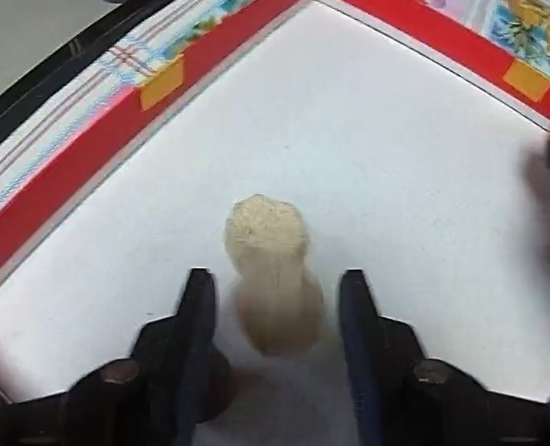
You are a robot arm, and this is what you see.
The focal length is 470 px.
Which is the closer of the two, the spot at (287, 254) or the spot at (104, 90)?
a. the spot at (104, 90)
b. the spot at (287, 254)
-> b
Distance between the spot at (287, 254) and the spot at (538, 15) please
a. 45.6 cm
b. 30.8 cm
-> b
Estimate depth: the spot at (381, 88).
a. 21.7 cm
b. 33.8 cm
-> a
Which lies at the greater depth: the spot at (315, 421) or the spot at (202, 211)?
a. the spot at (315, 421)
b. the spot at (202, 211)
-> b
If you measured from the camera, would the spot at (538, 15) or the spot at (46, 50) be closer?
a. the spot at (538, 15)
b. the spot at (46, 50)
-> a
